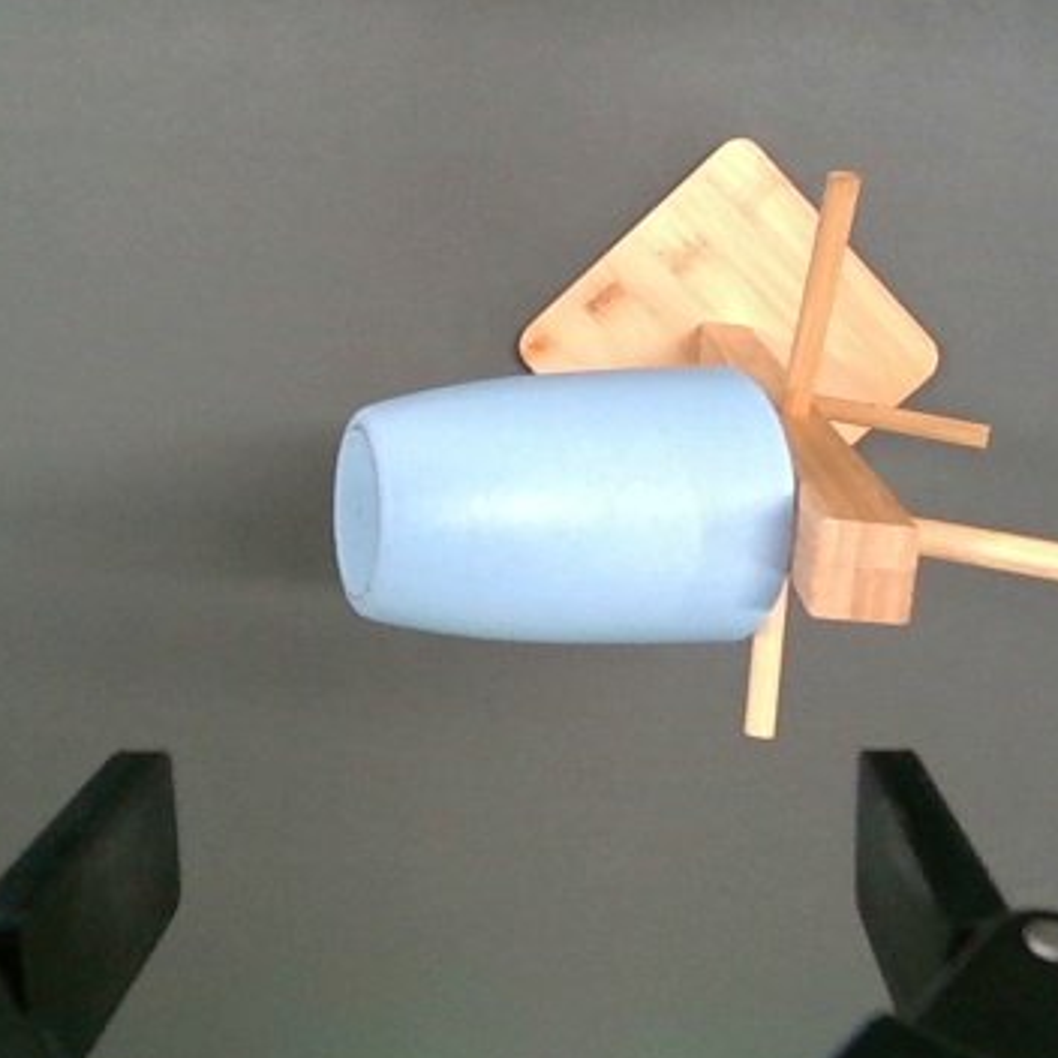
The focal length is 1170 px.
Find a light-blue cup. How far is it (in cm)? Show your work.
Location: (605, 503)
Endpoints: (335, 506), (791, 506)
Size in pixels = 791 - 335 = 456 px
Real size ≈ 11.3 cm
Distance = focal length × real size / size in pixels = 1170 × 11.3 / 456 = 29.0 cm
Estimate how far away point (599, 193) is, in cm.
60.5
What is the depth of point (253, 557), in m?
0.64
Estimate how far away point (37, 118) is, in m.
0.60
